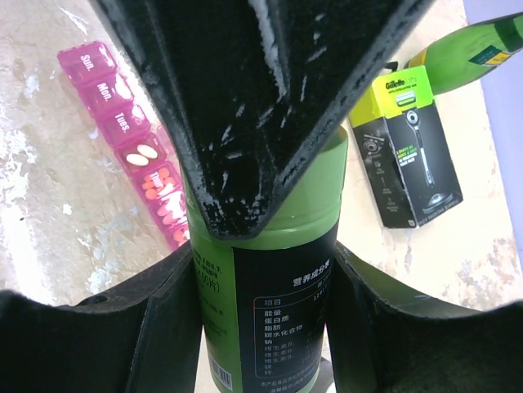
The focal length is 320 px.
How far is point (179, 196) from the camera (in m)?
0.29
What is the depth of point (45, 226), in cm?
26.5
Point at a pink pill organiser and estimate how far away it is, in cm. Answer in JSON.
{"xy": [90, 67], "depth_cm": 26.5}
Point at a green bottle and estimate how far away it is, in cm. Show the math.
Pixel: (467, 53)
Endpoints: (460, 30), (482, 74)
Apparent size = sqrt((482 - 460)^2 + (74 - 30)^2) = 49 px
Physical size: about 6.1 cm
Depth = focal length * physical size / apparent size = 320 * 6.1 / 49 = 39.8 cm
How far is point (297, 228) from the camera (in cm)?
8.4
